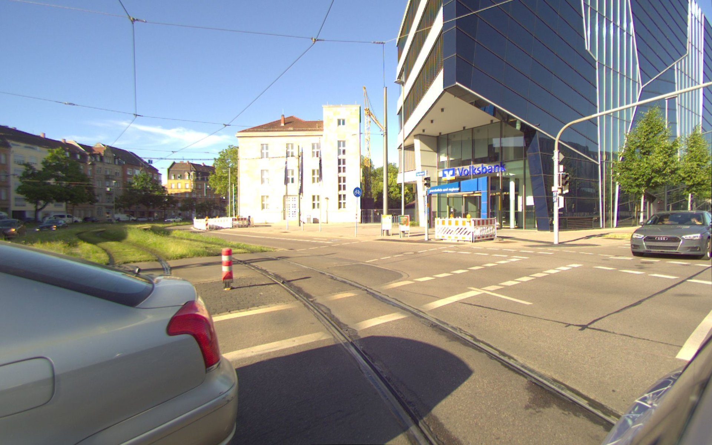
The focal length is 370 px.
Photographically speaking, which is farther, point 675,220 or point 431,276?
point 675,220

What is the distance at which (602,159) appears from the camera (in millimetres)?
28369

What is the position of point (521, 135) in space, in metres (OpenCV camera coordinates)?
(13.49, -6.28, 29.10)

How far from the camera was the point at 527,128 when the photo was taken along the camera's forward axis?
23.8m

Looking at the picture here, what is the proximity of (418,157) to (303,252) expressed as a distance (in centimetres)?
2207

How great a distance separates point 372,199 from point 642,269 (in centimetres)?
6198

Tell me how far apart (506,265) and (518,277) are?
1754 mm

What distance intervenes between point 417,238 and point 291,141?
36.4 m

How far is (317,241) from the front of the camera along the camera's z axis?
19.5 m

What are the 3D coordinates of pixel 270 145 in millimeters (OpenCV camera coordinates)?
(-11340, -9725, 51429)

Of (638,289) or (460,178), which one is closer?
(638,289)

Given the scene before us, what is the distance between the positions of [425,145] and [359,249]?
20.9 m

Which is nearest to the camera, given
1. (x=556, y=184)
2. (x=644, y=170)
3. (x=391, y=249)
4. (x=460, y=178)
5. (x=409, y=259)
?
(x=409, y=259)

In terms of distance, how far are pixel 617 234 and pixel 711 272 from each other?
533 inches

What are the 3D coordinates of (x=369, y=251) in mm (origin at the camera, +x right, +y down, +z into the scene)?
(707, 1211, 13953)

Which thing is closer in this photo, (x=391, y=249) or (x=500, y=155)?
(x=391, y=249)

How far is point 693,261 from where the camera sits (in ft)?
31.1

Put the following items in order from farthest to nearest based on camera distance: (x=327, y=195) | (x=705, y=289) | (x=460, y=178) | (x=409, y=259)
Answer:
(x=327, y=195), (x=460, y=178), (x=409, y=259), (x=705, y=289)

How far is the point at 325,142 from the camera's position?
1957 inches

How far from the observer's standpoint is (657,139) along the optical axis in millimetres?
20980

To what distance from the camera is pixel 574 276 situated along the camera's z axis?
311 inches

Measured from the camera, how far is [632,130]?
21532mm

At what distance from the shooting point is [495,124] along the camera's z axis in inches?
1195
